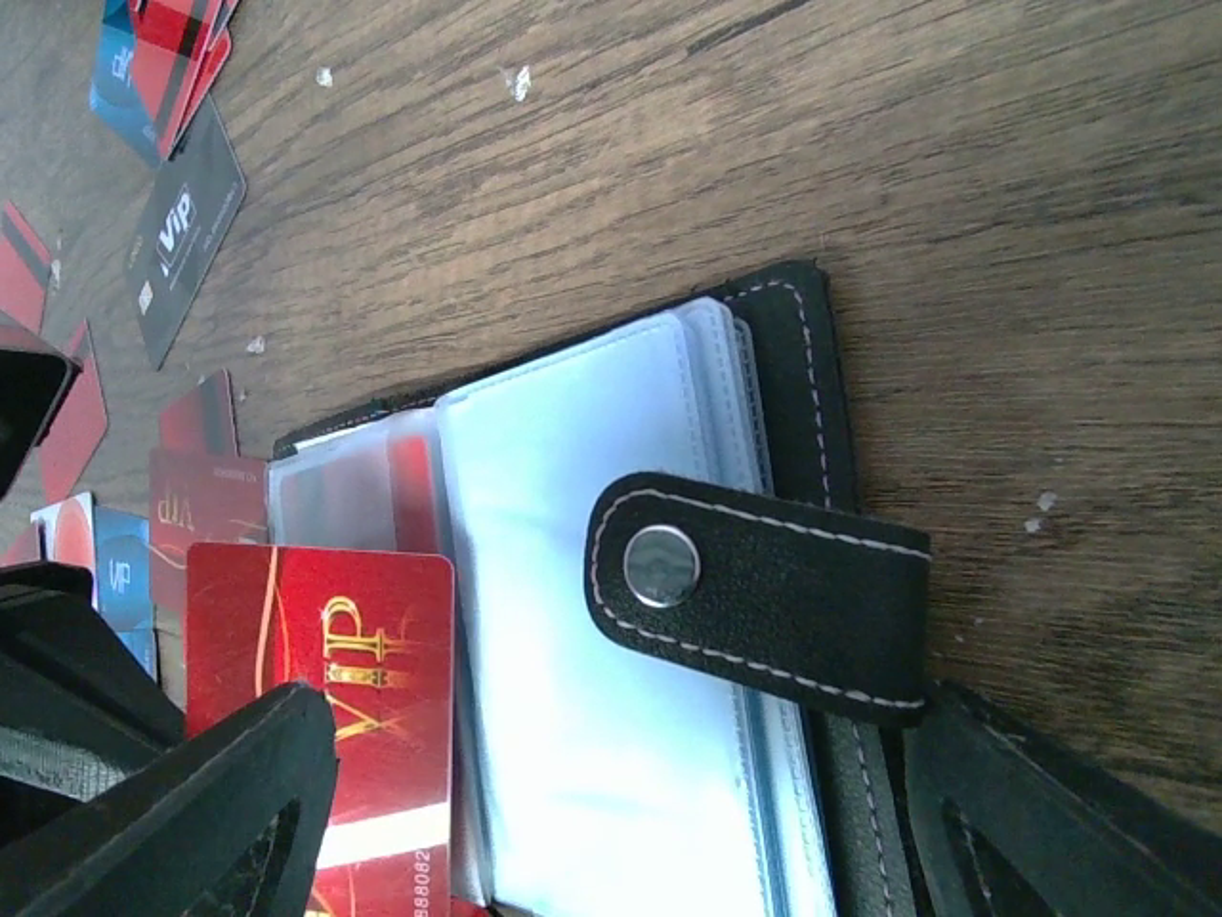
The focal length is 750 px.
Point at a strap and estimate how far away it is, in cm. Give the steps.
Location: (804, 610)
Edge pixels: (586, 554), (923, 632)
Apparent span = sqrt((923 - 586)**2 + (632 - 554)**2) = 346 px
Real span ~ 4.1 cm
Depth = focal length * real span / apparent span = 750 * 4.1 / 346 = 8.9 cm
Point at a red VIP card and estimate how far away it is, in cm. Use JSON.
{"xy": [350, 621], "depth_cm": 13.7}
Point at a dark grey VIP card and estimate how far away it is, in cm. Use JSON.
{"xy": [197, 195], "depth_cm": 23.8}
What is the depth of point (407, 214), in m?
0.169
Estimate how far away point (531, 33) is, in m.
0.143
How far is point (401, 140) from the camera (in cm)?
17.0
